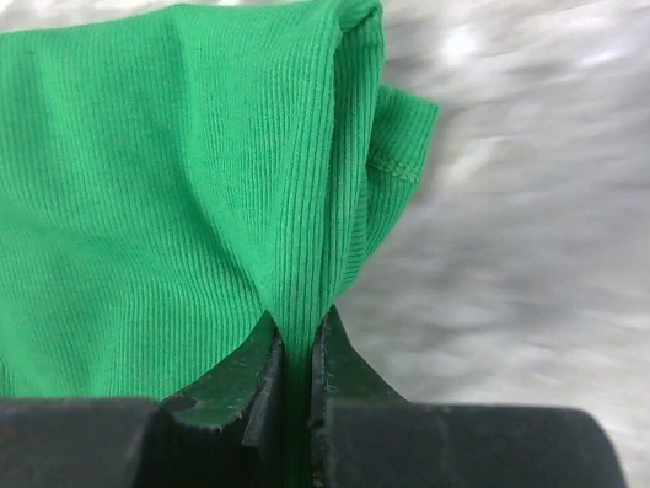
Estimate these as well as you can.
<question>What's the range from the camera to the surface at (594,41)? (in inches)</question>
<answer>5.4 inches</answer>
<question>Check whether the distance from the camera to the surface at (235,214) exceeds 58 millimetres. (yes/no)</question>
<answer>yes</answer>
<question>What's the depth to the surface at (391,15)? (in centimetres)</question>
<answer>14.1 centimetres</answer>
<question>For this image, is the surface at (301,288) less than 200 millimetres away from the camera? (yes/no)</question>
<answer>yes</answer>
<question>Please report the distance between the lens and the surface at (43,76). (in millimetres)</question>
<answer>146 millimetres</answer>
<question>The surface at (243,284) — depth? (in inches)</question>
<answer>6.1 inches</answer>
